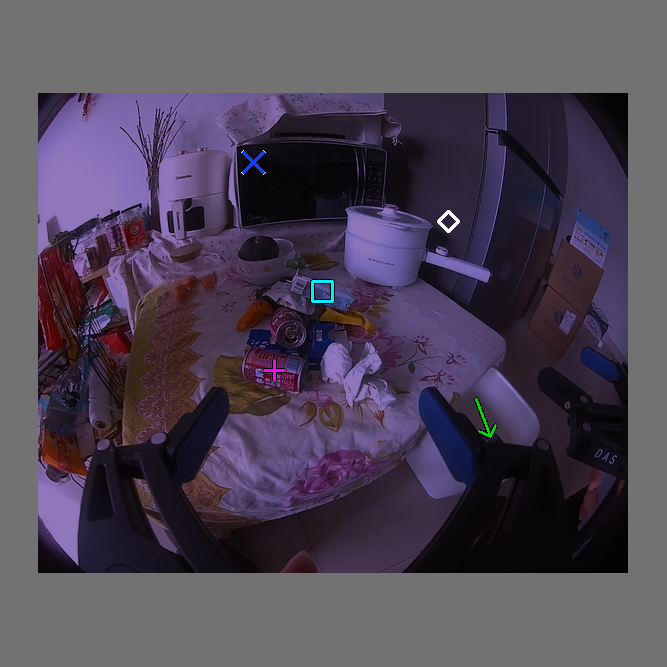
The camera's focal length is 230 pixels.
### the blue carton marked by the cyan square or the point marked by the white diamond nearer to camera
Should be the blue carton marked by the cyan square.

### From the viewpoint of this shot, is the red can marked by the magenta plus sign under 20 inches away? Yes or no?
yes

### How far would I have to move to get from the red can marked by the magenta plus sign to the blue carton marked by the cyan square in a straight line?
About 7.1 inches.

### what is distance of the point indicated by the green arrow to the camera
About 2.5 inches.

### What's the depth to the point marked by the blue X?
Roughly 17.8 inches.

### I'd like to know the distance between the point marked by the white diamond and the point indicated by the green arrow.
~28.8 inches

